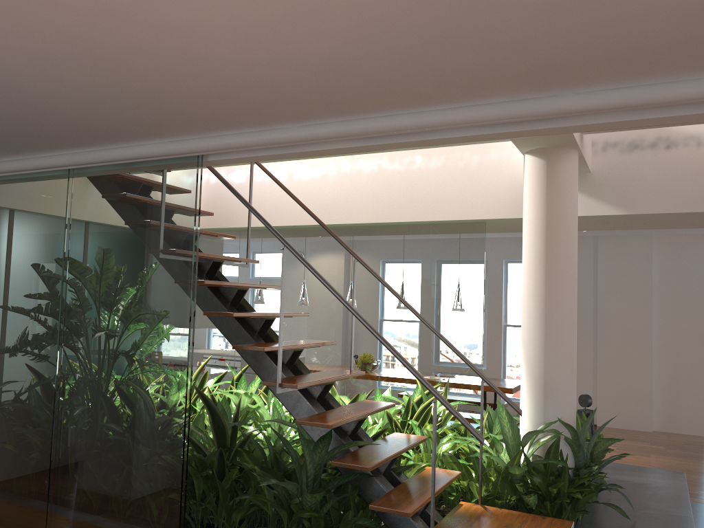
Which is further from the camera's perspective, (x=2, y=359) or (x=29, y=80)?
(x=2, y=359)

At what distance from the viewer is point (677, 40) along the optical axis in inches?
67.3

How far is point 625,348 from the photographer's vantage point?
838cm

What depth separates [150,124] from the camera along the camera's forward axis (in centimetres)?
270

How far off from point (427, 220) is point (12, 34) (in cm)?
351

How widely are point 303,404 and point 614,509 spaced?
1.89 metres

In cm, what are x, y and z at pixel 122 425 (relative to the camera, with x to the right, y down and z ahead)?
(-116, 82, 309)

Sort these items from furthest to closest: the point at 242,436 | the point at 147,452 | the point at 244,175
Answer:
the point at 244,175, the point at 242,436, the point at 147,452

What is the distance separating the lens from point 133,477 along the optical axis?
119 inches

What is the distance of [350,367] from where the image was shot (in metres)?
3.66

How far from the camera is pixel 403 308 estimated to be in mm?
5098

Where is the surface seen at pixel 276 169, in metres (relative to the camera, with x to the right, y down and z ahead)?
(-0.69, -0.87, 5.59)

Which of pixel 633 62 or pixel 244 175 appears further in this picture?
pixel 244 175

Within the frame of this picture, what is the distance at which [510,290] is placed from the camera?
9.37 meters

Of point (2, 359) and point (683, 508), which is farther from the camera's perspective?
point (683, 508)

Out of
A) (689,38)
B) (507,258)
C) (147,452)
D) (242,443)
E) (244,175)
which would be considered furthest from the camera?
(507,258)

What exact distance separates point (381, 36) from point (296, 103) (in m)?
0.68

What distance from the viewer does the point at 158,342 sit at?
9.90 feet

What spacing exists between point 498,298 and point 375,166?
4.85 metres

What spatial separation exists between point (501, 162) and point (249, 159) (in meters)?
2.37

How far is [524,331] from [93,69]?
2.79 meters

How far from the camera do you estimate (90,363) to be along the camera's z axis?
10.6ft

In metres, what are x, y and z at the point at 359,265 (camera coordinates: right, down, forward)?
(0.06, 0.01, 5.31)
